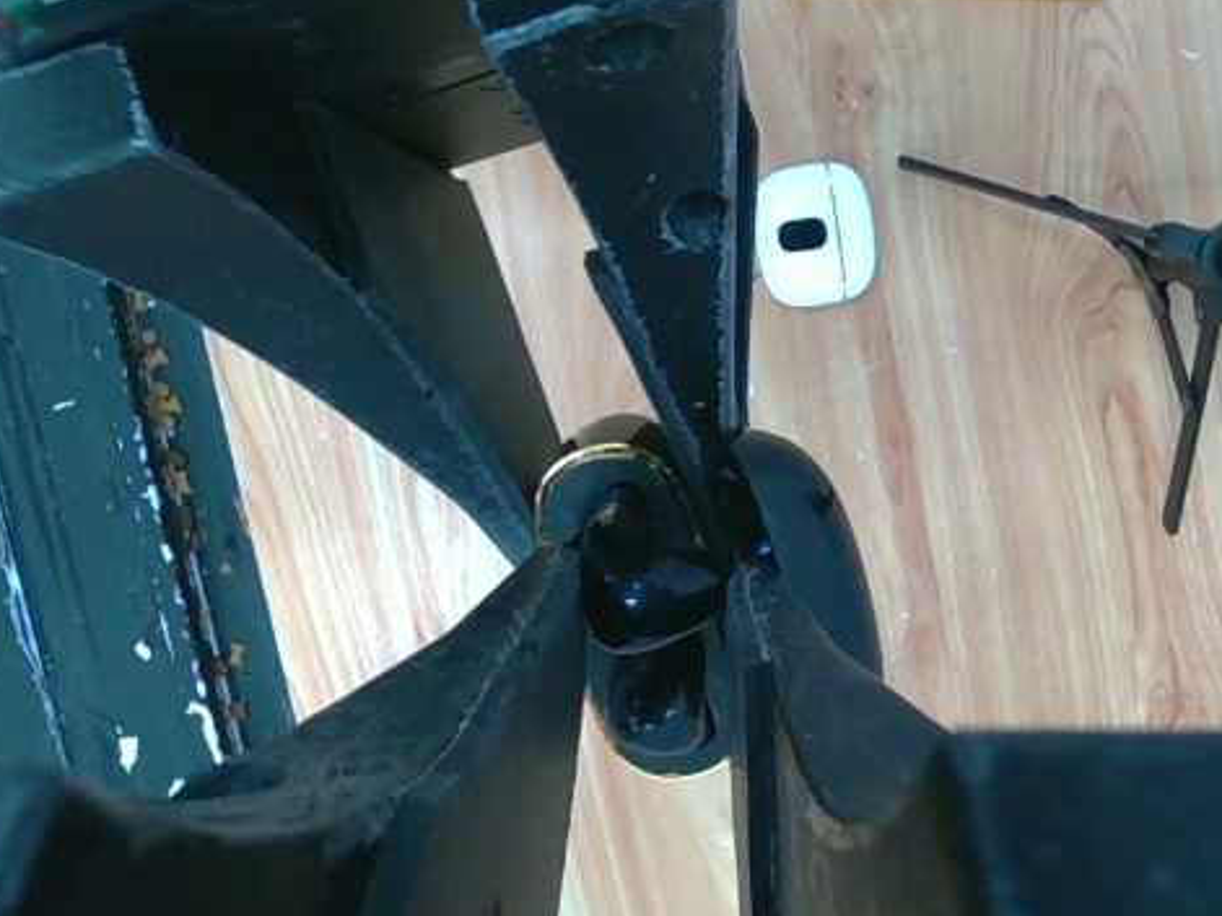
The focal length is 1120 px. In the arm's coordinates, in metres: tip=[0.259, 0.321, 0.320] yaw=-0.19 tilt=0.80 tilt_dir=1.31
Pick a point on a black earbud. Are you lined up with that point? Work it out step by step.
Black earbud: at (655, 590)
Where the gripper would land if it went straight down: (652, 572)
Error right in the picture: about 0.000 m
Error up in the picture: about 0.000 m
Picture right, in the arm's axes = (cos(yaw), sin(yaw)) = (cos(-0.19), sin(-0.19)) = (0.982, -0.189)
Picture up, in the arm's axes = (-sin(yaw), cos(yaw)) = (0.189, 0.982)
Move = error right * picture right + error up * picture up = 0.000 * (0.982, -0.189) + 0.000 * (0.189, 0.982) = (0.000, 0.000) m
Target = tip + move = (0.259, 0.321) + (0.000, 0.000) = (0.259, 0.321) m
Distance to move = sqrt(0.000^2 + 0.000^2) = 0.000 m
Lined up (within 0.02 m)? 0.000 < 0.02, so yes
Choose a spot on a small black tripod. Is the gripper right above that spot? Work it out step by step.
Small black tripod: at (1218, 263)
Where the gripper would land if it went straight down: (652, 572)
Error right in the picture: about 0.195 m
Error up in the picture: about 0.057 m
Picture right, in the arm's axes = (cos(yaw), sin(yaw)) = (cos(-0.19), sin(-0.19)) = (0.982, -0.189)
Picture up, in the arm's axes = (-sin(yaw), cos(yaw)) = (0.189, 0.982)
Move = error right * picture right + error up * picture up = 0.195 * (0.982, -0.189) + 0.057 * (0.189, 0.982) = (0.202, 0.019) m
Target = tip + move = (0.259, 0.321) + (0.202, 0.019) = (0.461, 0.340) m
Distance to move = sqrt(0.202^2 + 0.019^2) = 0.203 m
Lined up (within 0.02 m)? 0.203 >= 0.02, so no
